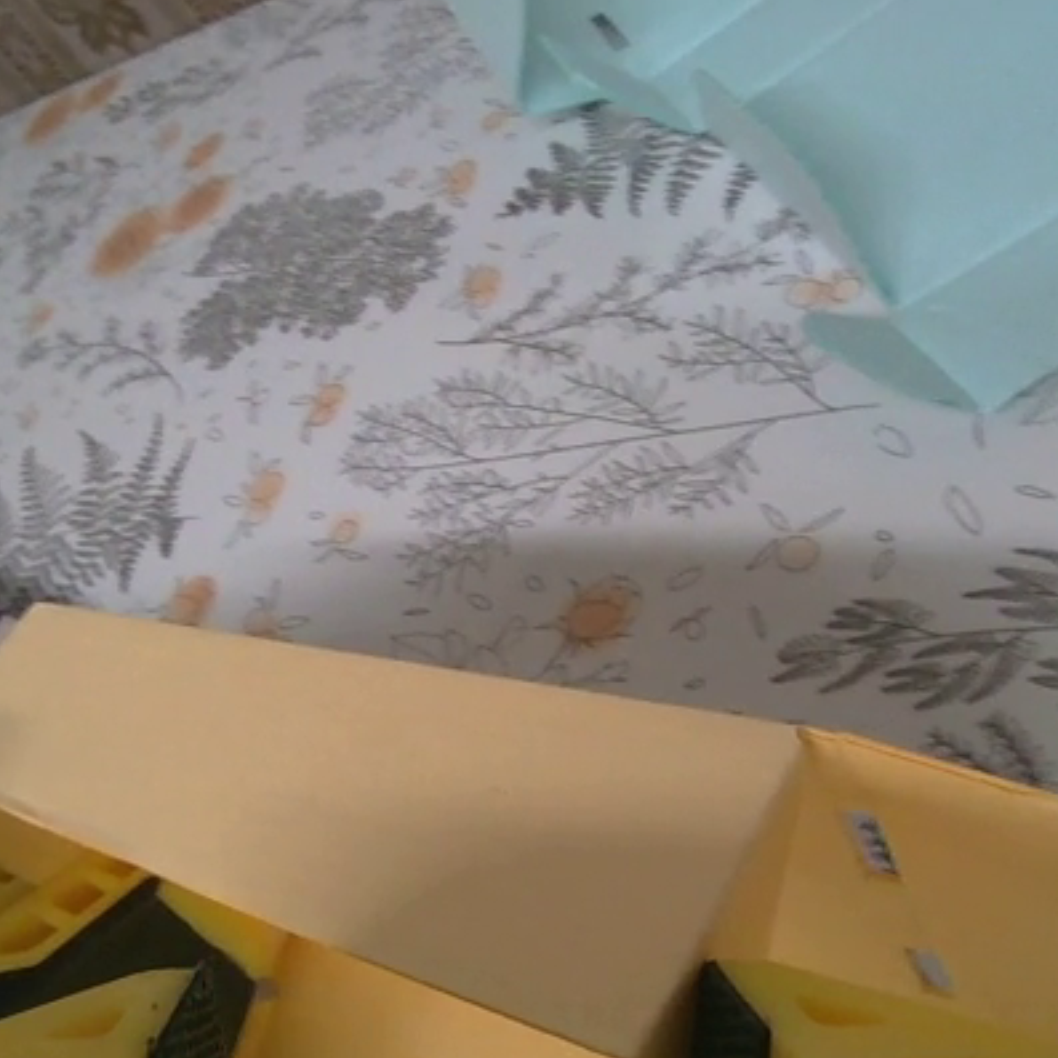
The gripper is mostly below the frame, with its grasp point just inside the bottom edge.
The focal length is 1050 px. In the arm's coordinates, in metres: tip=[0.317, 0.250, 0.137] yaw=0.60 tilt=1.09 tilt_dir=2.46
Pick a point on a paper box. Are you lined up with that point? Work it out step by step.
Paper box: at (505, 864)
Spot straight below the gripper: (475, 1021)
Offset right in the picture: about 0.002 m
Offset up in the picture: about 0.016 m
Picture right, in the arm's axes = (cos(yaw), sin(yaw)) = (cos(0.60), sin(0.60)) = (0.825, 0.565)
Picture up, in the arm's axes = (-sin(yaw), cos(yaw)) = (-0.565, 0.825)
Move = offset right * picture right + offset up * picture up = 0.002 * (0.825, 0.565) + 0.016 * (-0.565, 0.825) = (-0.007, 0.014) m
Goal = tip + move = (0.317, 0.250) + (-0.007, 0.014) = (0.310, 0.264) m
Distance to move = sqrt((-0.007)^2 + 0.014^2) = 0.016 m
Lined up (within 0.02 m)? 0.016 < 0.02, so yes
